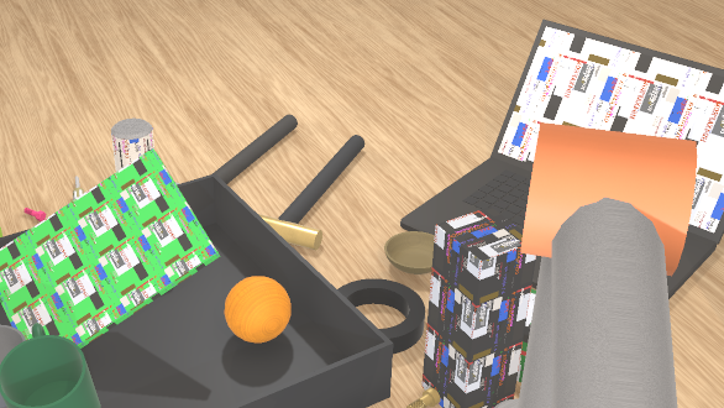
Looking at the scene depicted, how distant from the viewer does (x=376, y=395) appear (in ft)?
3.397

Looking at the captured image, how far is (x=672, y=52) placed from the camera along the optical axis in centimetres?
183.6

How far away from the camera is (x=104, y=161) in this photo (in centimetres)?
145.5

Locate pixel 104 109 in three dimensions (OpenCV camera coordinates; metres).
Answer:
(-0.420, -0.155, 1.597)

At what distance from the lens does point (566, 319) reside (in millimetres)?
451

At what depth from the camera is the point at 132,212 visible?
1.105 m

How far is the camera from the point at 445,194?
1.378 metres

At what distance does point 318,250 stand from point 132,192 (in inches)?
10.65

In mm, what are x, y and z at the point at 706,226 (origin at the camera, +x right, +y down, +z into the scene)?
(442, 30, 1306)

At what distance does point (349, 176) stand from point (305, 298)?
33.1cm

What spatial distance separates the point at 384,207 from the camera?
53.91 inches

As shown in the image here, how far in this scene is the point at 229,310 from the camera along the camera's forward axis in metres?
1.081

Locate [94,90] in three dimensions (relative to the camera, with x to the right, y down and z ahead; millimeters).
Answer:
(-452, -192, 1653)

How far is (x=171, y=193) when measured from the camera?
3.627 ft
